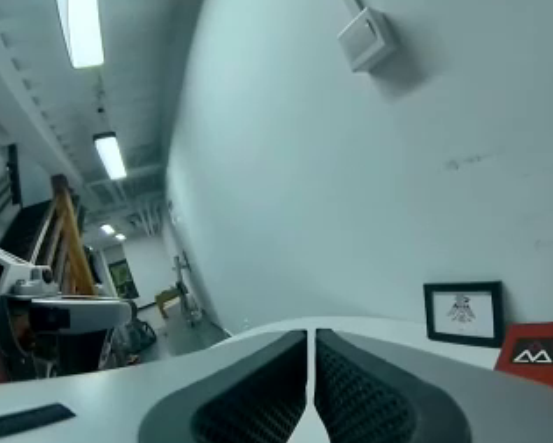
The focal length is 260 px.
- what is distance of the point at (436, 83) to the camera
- 34.2 centimeters or so.
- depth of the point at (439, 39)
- 30.8 centimeters, roughly.
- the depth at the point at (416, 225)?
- 46.6 centimeters or so.
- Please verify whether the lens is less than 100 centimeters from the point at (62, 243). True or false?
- False.
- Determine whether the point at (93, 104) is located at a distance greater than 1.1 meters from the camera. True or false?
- True.
